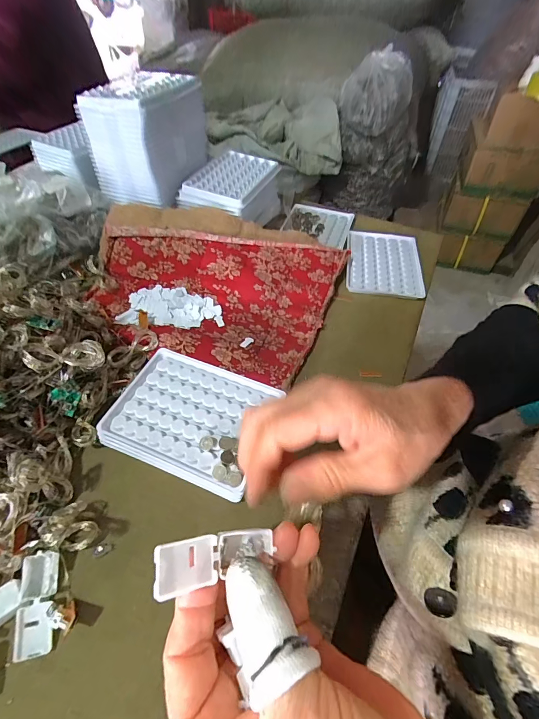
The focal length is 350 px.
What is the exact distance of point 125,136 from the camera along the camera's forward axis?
393 mm

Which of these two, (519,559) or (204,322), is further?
(204,322)

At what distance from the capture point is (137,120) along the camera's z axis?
1.229 ft

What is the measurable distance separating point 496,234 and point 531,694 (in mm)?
1877

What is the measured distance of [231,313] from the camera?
393mm

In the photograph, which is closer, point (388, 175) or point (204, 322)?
point (204, 322)

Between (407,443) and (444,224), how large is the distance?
5.697 feet

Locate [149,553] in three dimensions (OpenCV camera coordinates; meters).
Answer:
(-0.085, 0.137, 0.248)

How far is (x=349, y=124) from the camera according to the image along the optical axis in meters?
1.373

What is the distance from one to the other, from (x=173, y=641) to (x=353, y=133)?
1650 mm

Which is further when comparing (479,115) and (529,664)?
(479,115)

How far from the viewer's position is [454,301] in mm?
1450

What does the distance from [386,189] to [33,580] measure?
1818 mm

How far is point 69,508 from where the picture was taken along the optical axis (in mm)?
254

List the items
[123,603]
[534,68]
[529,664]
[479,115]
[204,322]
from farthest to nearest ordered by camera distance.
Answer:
[479,115], [534,68], [204,322], [123,603], [529,664]

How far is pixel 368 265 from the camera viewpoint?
18.11 inches

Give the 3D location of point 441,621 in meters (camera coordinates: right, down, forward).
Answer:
(0.115, 0.176, 0.235)

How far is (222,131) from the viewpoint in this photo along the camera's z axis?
1.386 m

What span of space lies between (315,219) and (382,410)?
413 mm

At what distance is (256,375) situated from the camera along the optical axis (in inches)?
13.25

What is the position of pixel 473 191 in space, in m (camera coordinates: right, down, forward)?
(0.819, -0.674, 1.411)

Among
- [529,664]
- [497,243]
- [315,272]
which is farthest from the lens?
[497,243]
